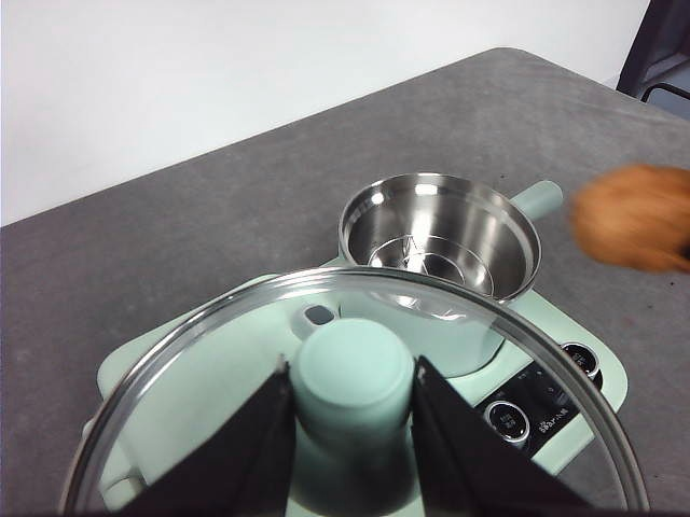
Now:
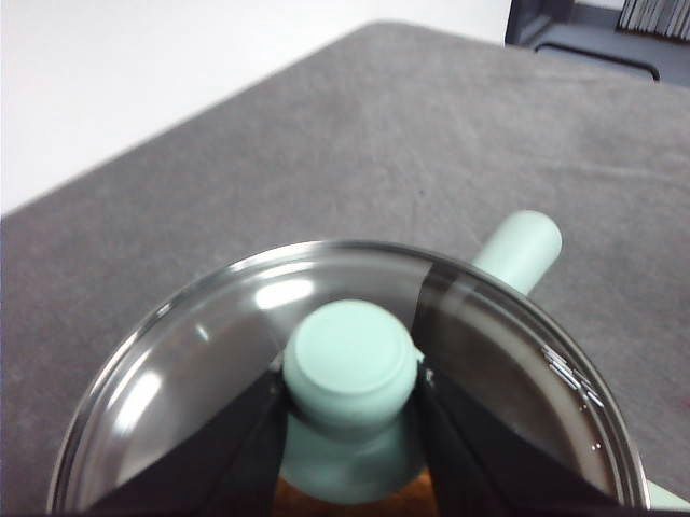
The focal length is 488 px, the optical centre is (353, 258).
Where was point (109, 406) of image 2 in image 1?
moved
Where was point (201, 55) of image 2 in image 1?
[373, 58]
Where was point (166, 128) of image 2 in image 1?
[340, 103]
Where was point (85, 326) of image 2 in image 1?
[290, 207]
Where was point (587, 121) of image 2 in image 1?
[641, 151]
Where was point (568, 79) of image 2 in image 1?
[641, 118]
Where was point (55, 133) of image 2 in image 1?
[281, 94]
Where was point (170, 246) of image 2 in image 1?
[338, 175]
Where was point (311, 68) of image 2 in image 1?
[444, 77]
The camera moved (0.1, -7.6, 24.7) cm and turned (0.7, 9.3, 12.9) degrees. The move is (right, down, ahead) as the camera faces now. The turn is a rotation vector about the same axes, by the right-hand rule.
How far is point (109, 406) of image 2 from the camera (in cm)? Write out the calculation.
Same point in image 1: it moved, so can't triangulate
Estimated depth ≈ 15.4 cm
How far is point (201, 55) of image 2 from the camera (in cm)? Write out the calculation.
Same point in image 1: (373, 58)
Lens distortion: small
Corrected for the turn = (373, 58) rotated by (-0.7, -9.3, -12.9) degrees = (249, 72)
Shift in x = 249 − 201 = 48 px
Pixels from centre = 249 − 353 = -104 px
Depth = (focal length × move right − pixels from centre × move ahead) ÷ shift = (488 × 0.1 − (-104) × 24.7) ÷ 48 = (48.8 − (-2568.8)) ÷ 48 = 2617.6 ÷ 48 = 54.5 cm
